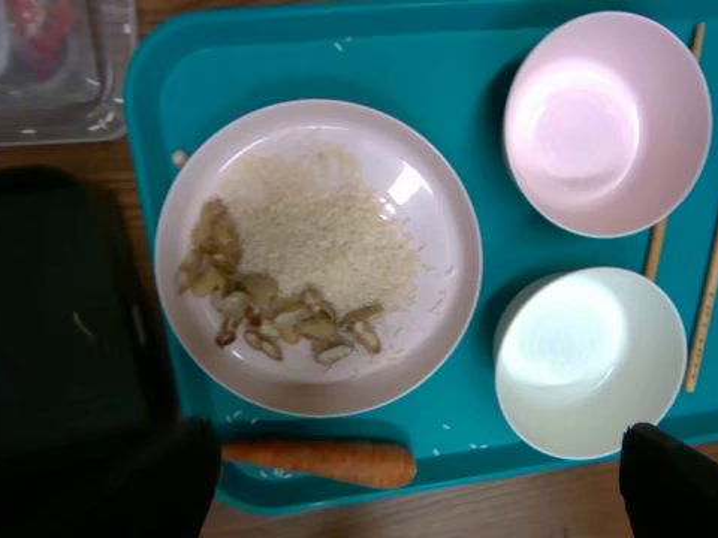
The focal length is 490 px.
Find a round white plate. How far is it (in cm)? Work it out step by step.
Position in the image: (302, 389)
Edge pixels: (156, 258), (480, 258)
Apparent size = 480 − 156 = 324 px
True size ≈ 18.7 cm
Distance from the camera = focal length × true size / apparent size = 490 × 18.7 / 324 = 28.3 cm
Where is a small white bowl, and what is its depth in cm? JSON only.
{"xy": [591, 336], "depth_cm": 33.1}
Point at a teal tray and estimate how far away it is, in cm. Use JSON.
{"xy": [425, 65], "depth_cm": 29.0}
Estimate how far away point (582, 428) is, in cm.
31.4
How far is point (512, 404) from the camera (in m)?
0.300
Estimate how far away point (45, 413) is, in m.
0.295
